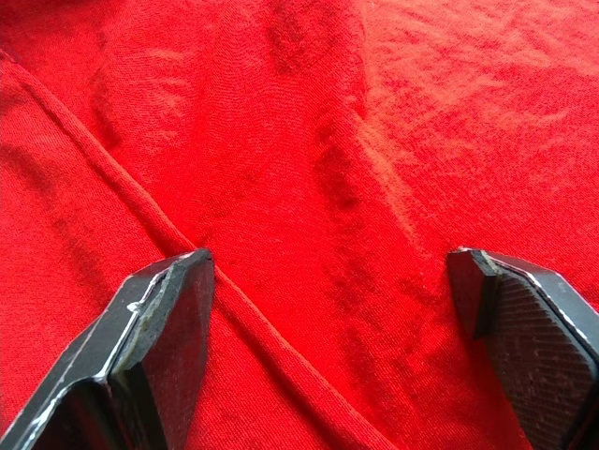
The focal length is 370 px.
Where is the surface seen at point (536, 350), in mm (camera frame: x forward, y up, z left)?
(69, -24, -45)

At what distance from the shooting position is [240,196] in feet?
0.357

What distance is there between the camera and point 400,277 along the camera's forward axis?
0.323ft

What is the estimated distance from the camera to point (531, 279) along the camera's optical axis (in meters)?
0.073

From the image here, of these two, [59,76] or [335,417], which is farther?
[59,76]

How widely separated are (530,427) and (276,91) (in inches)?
4.29

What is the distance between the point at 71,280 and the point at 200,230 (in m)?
0.037

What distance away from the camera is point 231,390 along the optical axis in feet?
0.296

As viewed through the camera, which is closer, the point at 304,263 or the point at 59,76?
the point at 304,263

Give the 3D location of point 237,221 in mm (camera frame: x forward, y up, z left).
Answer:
(106, 0, 18)

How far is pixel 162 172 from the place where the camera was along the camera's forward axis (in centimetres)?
11.0

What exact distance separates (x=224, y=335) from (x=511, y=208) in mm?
89

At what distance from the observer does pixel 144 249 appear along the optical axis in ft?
0.336

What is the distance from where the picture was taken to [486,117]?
11.7 centimetres

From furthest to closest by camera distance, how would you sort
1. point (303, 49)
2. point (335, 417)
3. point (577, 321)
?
point (303, 49) → point (335, 417) → point (577, 321)

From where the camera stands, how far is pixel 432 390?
0.298 ft

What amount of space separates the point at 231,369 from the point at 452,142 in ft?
0.302

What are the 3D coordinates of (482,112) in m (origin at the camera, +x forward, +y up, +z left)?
(0.118, 0.035, -0.059)

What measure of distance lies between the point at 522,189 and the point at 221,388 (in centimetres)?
10.1

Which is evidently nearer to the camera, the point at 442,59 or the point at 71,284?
the point at 71,284

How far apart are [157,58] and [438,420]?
0.138 meters

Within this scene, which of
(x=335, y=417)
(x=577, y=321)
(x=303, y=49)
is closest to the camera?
(x=577, y=321)

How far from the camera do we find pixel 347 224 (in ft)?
0.345
